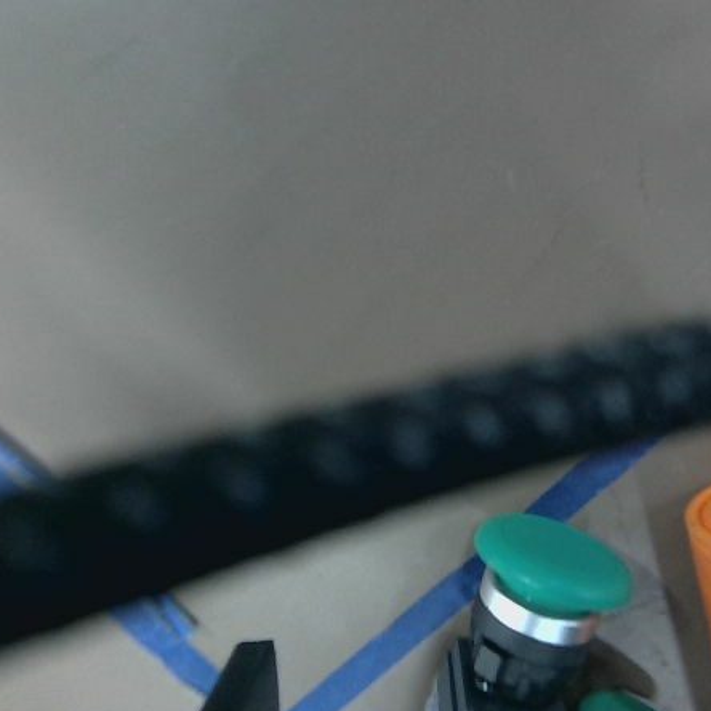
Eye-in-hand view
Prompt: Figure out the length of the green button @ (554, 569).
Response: 3.7 centimetres

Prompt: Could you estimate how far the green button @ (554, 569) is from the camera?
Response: 17.0 centimetres

